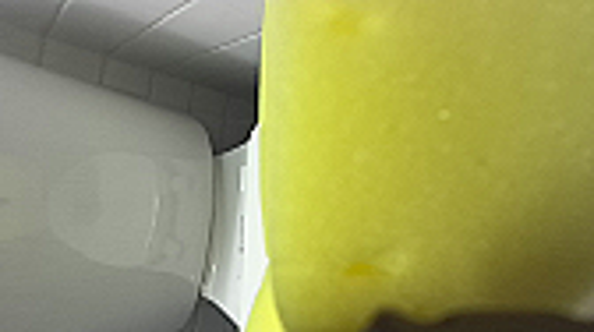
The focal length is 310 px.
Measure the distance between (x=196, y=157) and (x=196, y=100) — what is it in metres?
0.211

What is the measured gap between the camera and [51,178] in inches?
13.69

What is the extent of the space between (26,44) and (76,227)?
314 millimetres

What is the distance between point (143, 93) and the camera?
57.3 cm

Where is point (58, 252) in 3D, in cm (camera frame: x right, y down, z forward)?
(-26.5, 9.6, 35.2)

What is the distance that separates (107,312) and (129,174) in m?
0.177

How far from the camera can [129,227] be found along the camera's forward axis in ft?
1.311

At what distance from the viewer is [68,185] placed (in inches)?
14.12

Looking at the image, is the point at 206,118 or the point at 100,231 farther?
the point at 206,118

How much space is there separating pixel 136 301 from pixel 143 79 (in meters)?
0.387

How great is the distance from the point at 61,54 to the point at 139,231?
32.6 cm

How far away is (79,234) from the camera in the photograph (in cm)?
36.4

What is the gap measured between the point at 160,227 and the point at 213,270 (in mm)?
110

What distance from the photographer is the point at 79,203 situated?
0.365 m

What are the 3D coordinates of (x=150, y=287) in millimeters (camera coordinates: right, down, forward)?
(-189, 163, 420)

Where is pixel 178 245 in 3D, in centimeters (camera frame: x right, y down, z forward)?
(-15.8, 11.0, 44.2)

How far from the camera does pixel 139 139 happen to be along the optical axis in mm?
420

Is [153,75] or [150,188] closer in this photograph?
[150,188]

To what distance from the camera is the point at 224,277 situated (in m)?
0.459

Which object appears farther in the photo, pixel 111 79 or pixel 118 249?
pixel 111 79

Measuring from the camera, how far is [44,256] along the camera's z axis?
345mm
